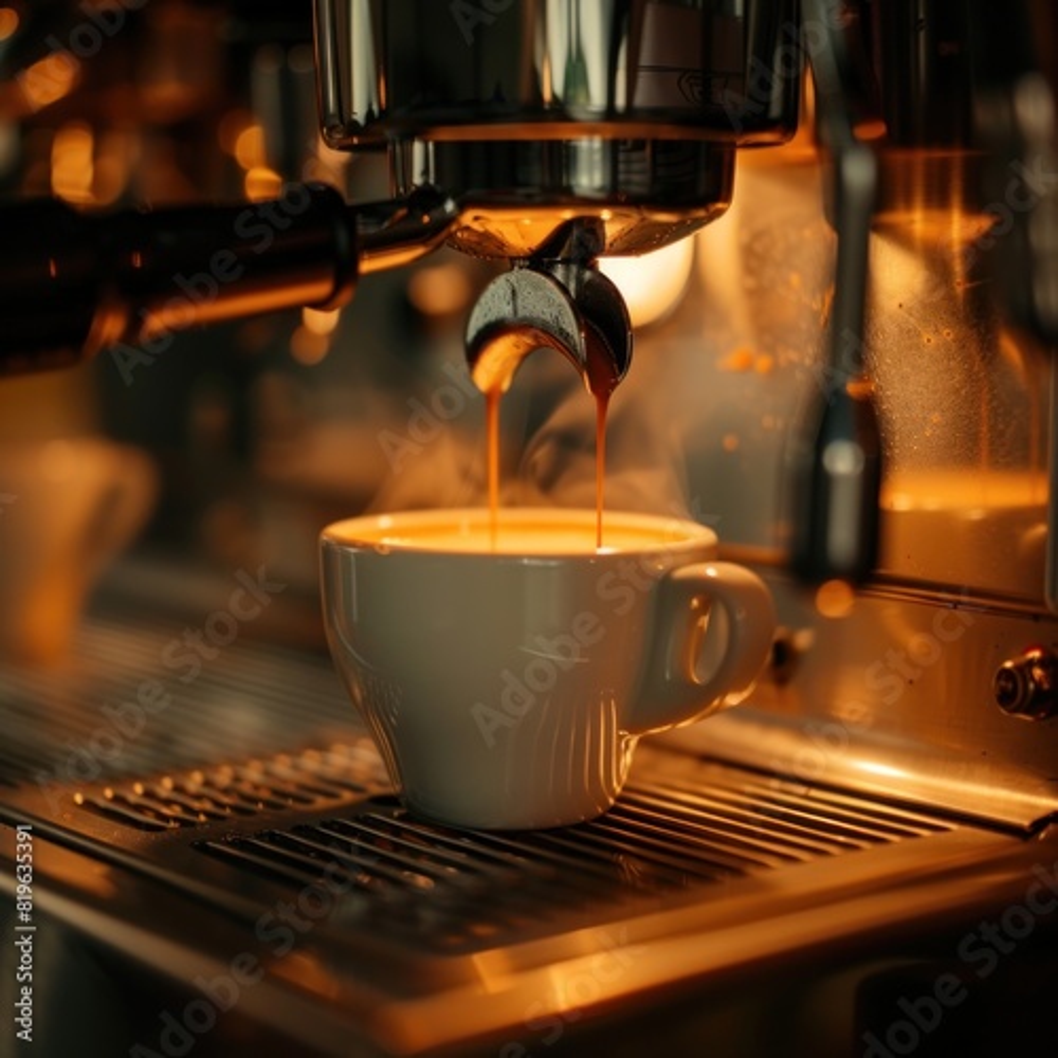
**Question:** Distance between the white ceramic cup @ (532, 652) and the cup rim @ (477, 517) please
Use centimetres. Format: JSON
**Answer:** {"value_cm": 7.4}

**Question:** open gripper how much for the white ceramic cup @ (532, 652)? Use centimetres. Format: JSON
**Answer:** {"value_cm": 8.7}

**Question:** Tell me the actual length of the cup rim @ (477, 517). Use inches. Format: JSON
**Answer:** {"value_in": 3.2}

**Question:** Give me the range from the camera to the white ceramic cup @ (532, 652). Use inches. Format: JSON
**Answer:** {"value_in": 22.0}

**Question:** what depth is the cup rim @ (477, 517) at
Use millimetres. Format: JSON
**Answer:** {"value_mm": 626}

